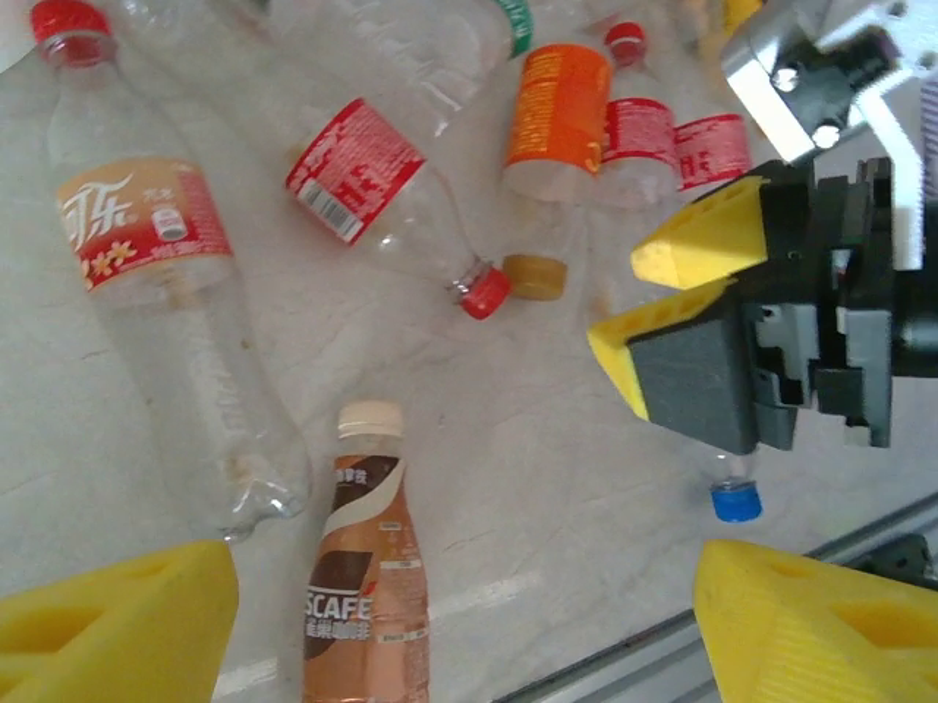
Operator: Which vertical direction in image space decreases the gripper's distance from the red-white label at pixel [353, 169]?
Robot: up
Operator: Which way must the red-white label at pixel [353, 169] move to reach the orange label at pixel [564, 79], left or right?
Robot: right
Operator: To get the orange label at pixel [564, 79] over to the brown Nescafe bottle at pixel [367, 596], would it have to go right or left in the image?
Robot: left
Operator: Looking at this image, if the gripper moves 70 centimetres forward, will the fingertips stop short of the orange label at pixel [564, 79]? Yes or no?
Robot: No.
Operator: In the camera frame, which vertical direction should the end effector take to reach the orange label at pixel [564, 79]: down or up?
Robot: up
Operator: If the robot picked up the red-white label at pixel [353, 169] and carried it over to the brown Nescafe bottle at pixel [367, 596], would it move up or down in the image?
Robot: down
